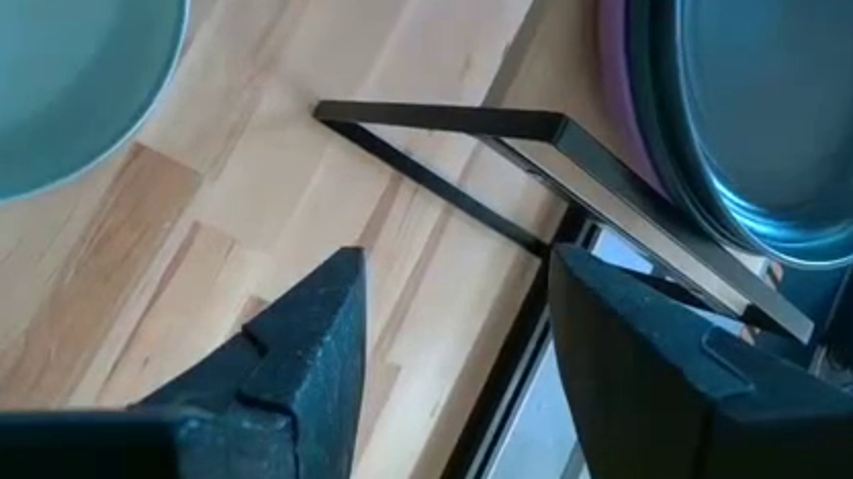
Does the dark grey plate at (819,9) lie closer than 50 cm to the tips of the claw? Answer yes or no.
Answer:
Yes.
